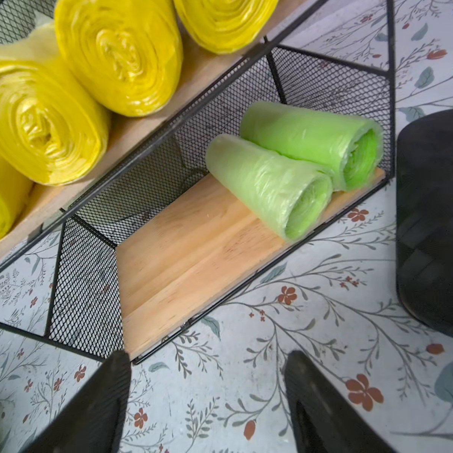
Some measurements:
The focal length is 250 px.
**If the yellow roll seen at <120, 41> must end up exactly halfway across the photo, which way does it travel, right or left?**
Right.

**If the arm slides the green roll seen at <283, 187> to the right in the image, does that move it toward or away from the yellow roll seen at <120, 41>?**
Away from.

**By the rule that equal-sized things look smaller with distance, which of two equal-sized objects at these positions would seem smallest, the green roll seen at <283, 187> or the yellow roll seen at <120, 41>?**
The green roll.

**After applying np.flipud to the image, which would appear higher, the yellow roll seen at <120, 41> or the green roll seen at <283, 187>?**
The green roll.

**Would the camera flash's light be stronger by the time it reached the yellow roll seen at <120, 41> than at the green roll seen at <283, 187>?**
Yes.

